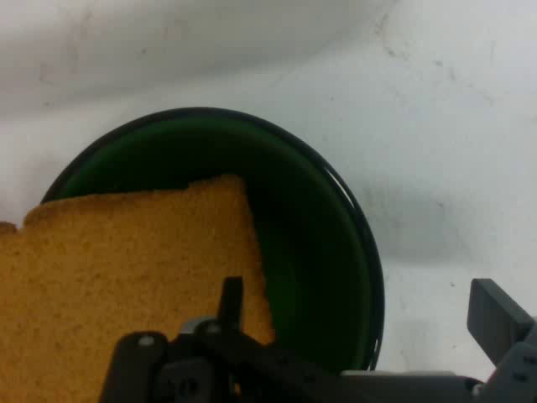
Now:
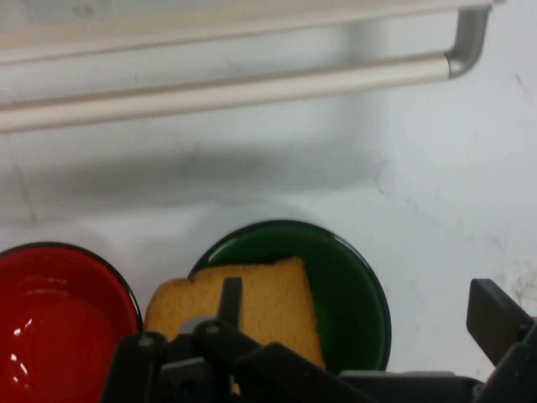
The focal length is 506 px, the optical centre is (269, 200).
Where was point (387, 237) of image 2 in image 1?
[400, 130]
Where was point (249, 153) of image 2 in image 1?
[168, 9]
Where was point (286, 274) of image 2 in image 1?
[207, 203]
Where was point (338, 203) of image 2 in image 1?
[315, 80]
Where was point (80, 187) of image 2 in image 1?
out of view
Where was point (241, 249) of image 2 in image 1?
[120, 165]
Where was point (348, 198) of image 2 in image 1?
[332, 69]
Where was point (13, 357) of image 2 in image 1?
out of view
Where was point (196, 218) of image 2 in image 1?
[93, 123]
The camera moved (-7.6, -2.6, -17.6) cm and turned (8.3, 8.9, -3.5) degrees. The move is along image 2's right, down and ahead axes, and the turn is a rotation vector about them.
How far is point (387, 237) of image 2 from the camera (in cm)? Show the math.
Same point in image 1: (400, 130)
Lens distortion: small
Without the rotation = (400, 130) rotated by (-8.3, -8.9, 3.5) degrees = (320, 210)
Shift in x = 320 - 387 = -67 px
Pixels from centre = 320 - 269 = 51 px
Depth = (focal length · move right - pixels from centre · move ahead) / shift = (506 · (-7.6) - 51 · (-17.6)) / (-67) = (-3845.6 - (-897.6)) / (-67) = -2948 / (-67) = 44.0 cm
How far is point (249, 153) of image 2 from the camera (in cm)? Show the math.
Same point in image 1: (168, 9)
Lens distortion: small
Without the rotation = (168, 9) rotated by (-8.3, -8.9, 3.5) degrees = (99, 75)
Shift in x = 99 - 249 = -150 px
Pixels from centre = 99 - 269 = -170 px
Depth = (focal length · move right - pixels from centre · move ahead) / shift = (506 · (-7.6) - (-170) · (-17.6)) / (-150) = (-3845.6 - 2992) / (-150) = -6837.6 / (-150) = 45.6 cm
